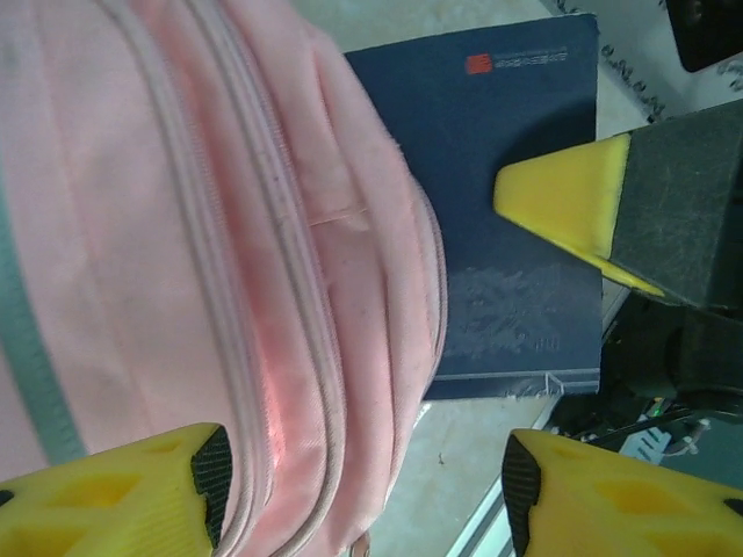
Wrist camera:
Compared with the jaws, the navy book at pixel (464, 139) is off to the right.
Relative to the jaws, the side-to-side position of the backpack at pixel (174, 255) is 59 mm left.
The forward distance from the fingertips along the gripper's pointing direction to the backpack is 58 mm.
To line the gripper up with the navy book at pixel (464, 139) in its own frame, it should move 32 mm right and 48 mm up.
